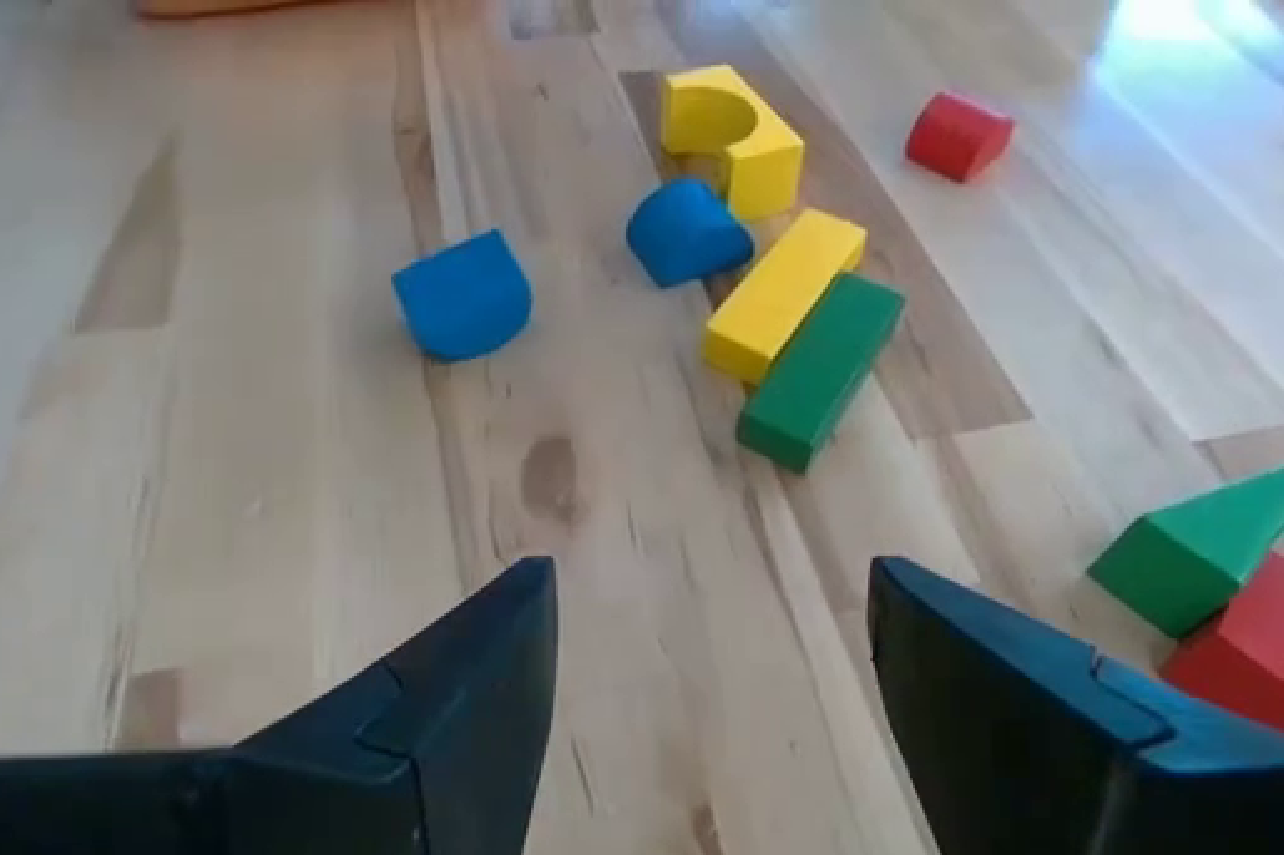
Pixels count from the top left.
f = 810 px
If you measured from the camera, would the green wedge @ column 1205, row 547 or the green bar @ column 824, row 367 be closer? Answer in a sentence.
Out of the green wedge @ column 1205, row 547 and the green bar @ column 824, row 367, closest to the camera is the green wedge.
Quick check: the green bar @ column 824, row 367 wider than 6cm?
No
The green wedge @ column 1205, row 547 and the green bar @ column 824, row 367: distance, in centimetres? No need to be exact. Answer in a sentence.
The green wedge @ column 1205, row 547 and the green bar @ column 824, row 367 sit about 11cm from each other.
